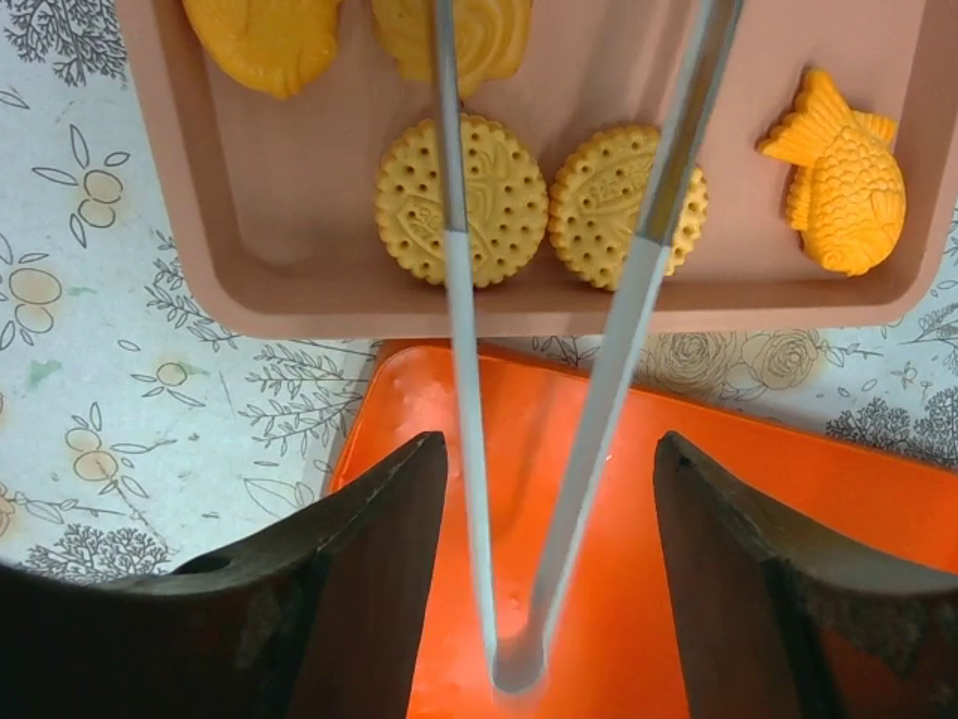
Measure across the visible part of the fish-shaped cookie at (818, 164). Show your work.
Actual span ~ 5.1 cm
Edges: (772, 131), (901, 225)
Span in the image = sqrt((901 - 772)**2 + (225 - 131)**2) = 160 px
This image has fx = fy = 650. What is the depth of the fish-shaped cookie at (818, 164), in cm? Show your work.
Distance = focal length * actual span / span in the image = 650 * 5.1 / 160 = 20.7 cm
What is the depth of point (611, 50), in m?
0.18
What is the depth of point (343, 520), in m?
0.09
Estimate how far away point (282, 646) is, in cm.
6.2
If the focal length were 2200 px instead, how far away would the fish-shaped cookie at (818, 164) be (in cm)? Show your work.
Distance = focal length * actual span / span in the image = 2200 * 5.1 / 160 = 70.1 cm
